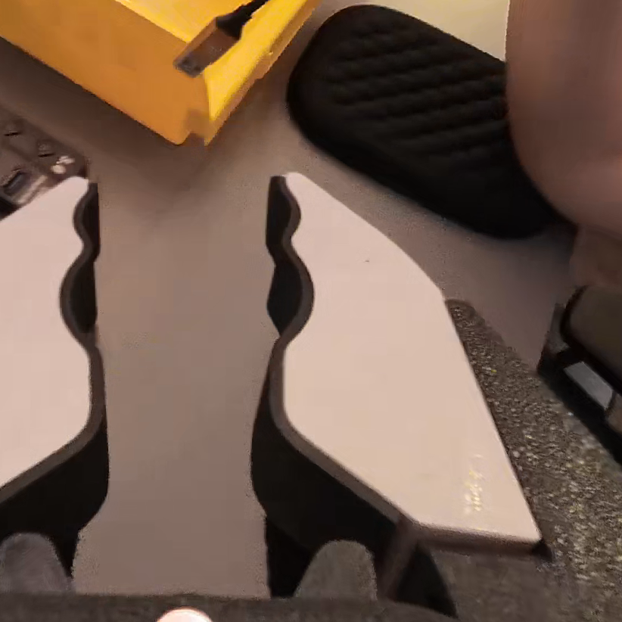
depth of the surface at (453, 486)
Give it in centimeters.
7.4
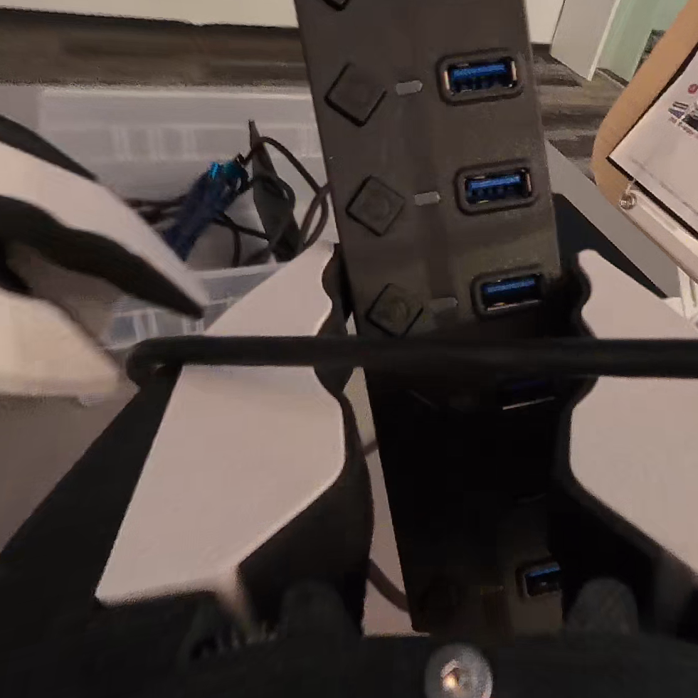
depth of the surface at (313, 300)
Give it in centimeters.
10.9
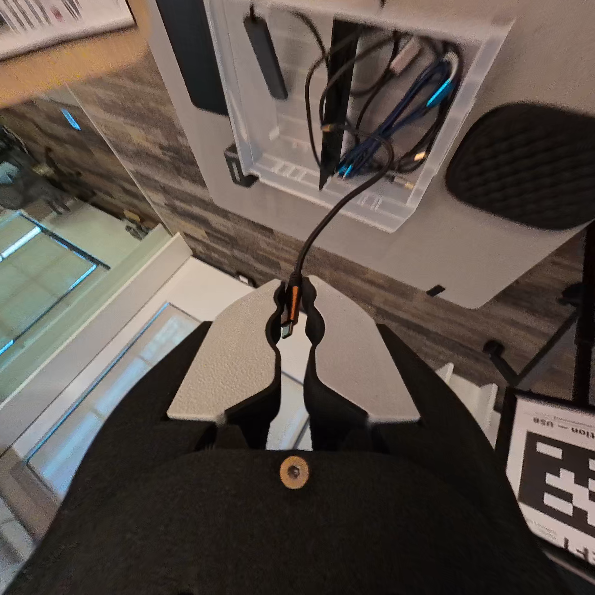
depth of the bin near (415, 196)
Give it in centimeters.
37.4
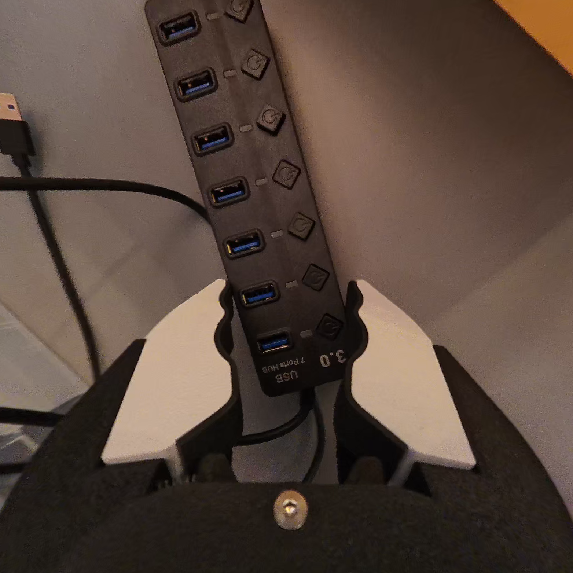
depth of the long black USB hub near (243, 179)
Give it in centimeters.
12.8
